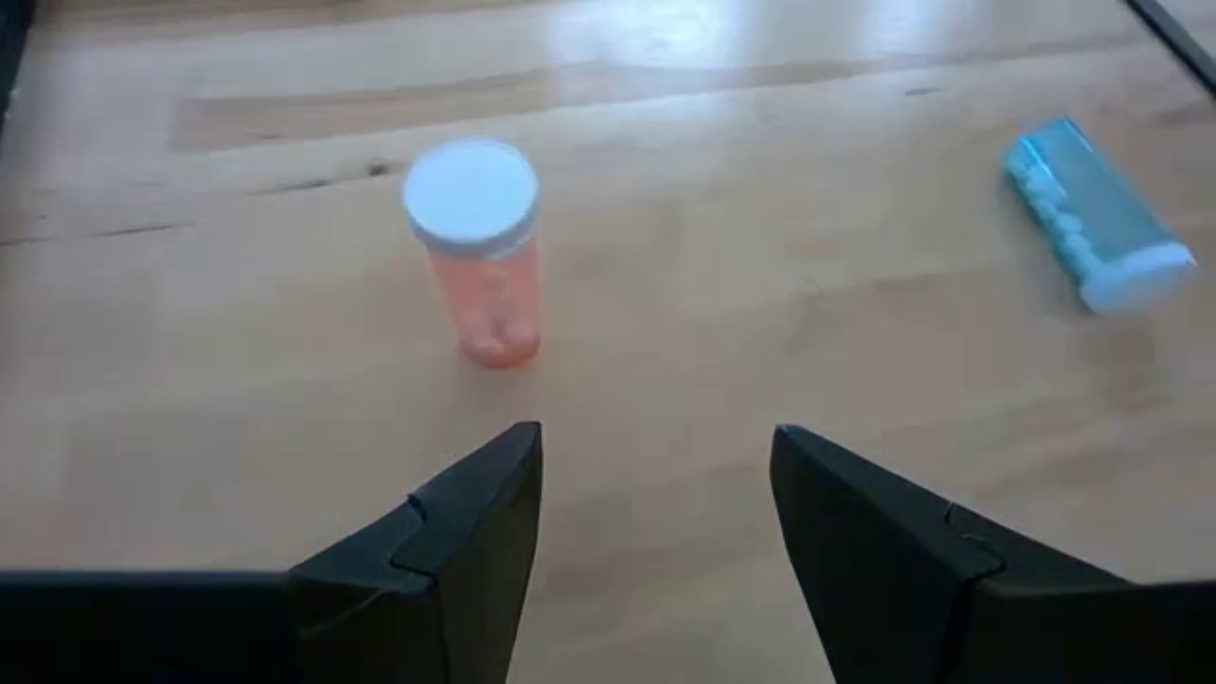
Distance from camera: which is greater, the blue bottle near (1099, 215) or the orange-red medicine bottle near (481, 257)? I think the blue bottle.
Length of the blue bottle near (1099, 215) (longest side)? I make the blue bottle near (1099, 215) about 6.1 centimeters.
What's the distance between the orange-red medicine bottle near (481, 257) and the blue bottle near (1099, 215)? Close to 18.1 centimeters.
